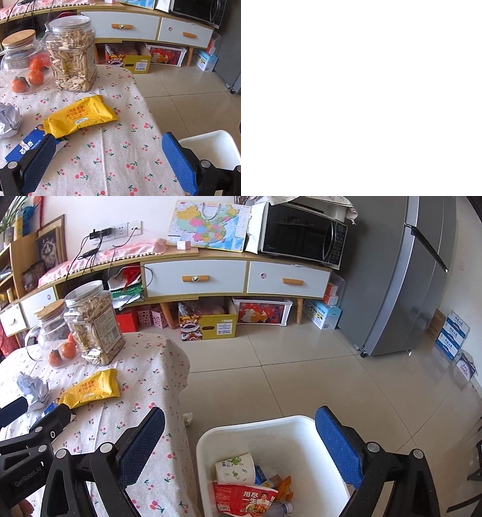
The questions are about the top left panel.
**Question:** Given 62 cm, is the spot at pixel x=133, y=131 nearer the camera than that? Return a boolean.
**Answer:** true

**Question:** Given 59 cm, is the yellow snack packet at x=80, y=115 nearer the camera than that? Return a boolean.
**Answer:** true

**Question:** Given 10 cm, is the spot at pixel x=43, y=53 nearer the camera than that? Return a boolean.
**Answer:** false

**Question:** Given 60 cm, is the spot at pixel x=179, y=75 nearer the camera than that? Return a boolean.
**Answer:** false

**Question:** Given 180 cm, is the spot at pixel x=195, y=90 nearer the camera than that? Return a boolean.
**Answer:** true

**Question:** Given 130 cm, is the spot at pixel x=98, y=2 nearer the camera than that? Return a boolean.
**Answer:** true

